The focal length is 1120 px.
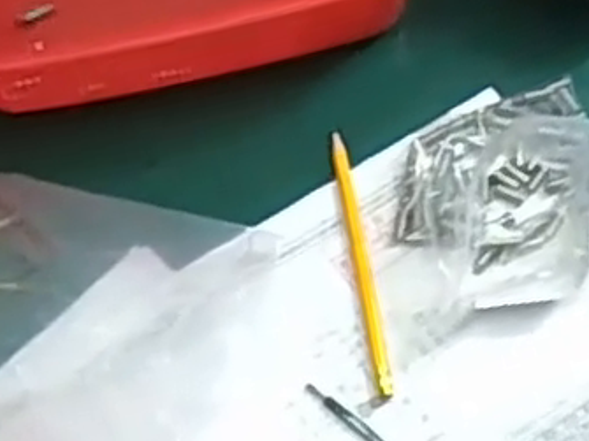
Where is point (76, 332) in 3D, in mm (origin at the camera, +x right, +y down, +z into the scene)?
(-106, 55, 554)

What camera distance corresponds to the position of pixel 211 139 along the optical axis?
0.667m

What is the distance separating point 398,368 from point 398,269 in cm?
5.2

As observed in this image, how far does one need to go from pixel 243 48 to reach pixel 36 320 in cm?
17.9

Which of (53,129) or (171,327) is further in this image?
(53,129)

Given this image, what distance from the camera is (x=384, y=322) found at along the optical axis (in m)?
0.556

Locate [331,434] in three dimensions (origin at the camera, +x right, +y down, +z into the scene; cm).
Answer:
(1.8, 10.3, 53.5)

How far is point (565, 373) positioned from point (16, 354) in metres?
0.269

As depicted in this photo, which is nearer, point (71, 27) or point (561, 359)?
point (561, 359)

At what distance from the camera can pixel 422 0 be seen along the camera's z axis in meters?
0.653

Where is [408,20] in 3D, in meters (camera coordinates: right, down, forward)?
(0.067, -0.117, 0.657)

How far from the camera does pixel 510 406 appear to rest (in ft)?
1.767

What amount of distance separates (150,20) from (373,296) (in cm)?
19.6

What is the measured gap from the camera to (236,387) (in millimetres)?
544

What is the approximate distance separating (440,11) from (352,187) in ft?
0.439

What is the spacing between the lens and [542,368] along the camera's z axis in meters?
0.544

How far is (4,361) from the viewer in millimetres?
552

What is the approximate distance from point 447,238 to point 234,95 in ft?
0.563

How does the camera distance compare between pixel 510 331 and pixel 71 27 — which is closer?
pixel 510 331

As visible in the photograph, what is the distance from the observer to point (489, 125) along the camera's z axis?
1.948 feet

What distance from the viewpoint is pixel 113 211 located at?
1.901 ft
